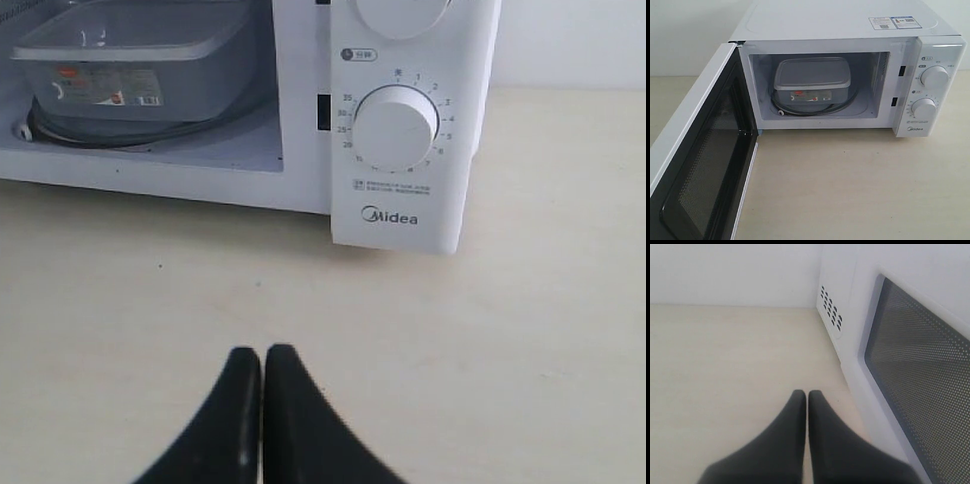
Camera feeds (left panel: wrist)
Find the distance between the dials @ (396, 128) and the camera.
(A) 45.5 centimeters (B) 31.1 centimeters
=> B
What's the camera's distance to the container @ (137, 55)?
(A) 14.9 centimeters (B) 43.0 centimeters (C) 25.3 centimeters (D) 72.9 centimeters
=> B
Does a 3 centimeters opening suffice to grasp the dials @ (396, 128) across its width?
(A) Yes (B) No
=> B
